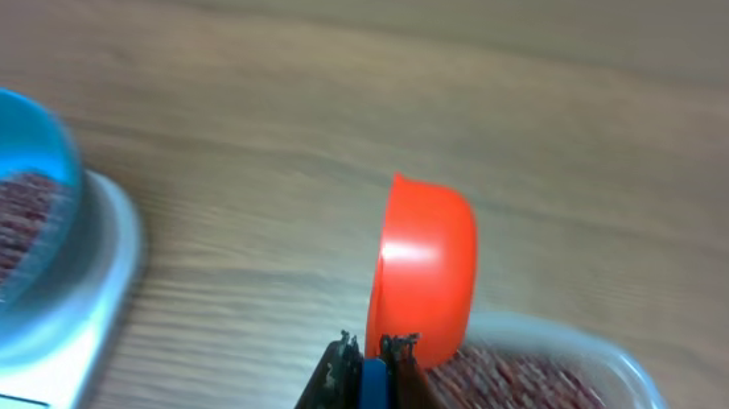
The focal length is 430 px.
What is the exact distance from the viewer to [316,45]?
415 millimetres

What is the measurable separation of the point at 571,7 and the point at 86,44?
48.1cm

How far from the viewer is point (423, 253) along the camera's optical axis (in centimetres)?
12.1

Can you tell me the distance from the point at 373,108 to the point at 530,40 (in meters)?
0.170

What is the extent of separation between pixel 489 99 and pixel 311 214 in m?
0.189

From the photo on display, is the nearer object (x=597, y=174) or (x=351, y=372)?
(x=351, y=372)

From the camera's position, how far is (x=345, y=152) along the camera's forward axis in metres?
0.364

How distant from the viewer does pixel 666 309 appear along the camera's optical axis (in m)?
0.298

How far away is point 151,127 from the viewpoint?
383 millimetres

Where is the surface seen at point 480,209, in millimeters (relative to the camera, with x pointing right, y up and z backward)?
(92, -4, -337)

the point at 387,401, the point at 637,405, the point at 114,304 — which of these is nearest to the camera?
the point at 387,401

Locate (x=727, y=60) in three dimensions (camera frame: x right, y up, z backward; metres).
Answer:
(0.341, 0.136, -0.387)

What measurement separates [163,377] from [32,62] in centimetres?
33.6

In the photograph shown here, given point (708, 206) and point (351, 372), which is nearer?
point (351, 372)

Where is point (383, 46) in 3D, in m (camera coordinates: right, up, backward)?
(0.019, 0.151, -0.411)

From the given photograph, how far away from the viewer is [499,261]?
318mm

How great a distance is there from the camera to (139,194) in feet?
1.166

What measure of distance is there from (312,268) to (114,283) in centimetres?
13.6

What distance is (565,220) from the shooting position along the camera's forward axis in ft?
1.081

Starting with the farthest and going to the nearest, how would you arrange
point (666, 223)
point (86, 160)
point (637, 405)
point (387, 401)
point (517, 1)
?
point (517, 1)
point (86, 160)
point (666, 223)
point (637, 405)
point (387, 401)

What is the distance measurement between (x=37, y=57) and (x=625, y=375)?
550mm

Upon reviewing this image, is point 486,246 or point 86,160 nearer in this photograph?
point 486,246

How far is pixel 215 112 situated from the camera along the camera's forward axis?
1.270ft
